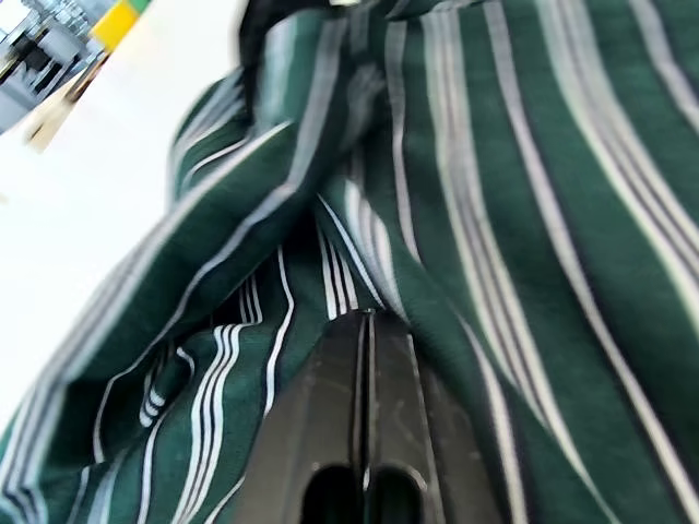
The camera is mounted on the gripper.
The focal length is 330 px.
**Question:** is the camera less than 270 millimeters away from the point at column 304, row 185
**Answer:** Yes

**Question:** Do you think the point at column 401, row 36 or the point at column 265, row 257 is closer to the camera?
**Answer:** The point at column 265, row 257

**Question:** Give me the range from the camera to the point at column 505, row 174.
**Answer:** 104 millimeters

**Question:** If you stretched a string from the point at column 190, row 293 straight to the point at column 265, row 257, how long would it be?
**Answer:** 26 millimeters

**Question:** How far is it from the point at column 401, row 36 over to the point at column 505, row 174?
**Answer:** 93 millimeters

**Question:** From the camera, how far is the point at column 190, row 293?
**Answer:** 107 millimeters

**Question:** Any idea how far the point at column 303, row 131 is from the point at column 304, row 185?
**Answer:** 20 millimeters

